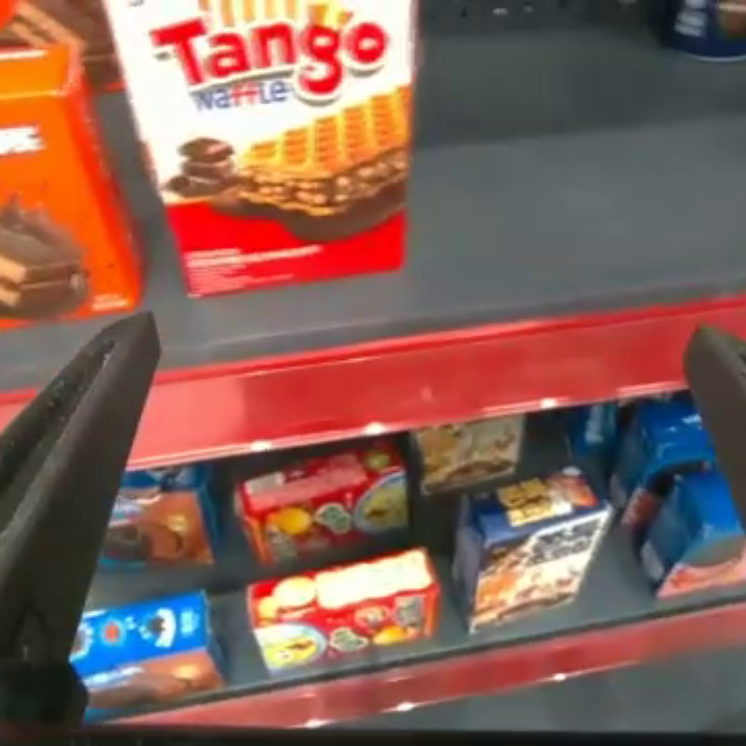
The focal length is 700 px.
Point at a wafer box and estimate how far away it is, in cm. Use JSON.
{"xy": [268, 79], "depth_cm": 22.8}
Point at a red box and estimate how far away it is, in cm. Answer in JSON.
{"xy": [355, 608], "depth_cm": 52.5}
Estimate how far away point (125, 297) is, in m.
0.283
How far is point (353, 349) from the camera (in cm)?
27.7
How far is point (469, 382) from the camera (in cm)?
29.1
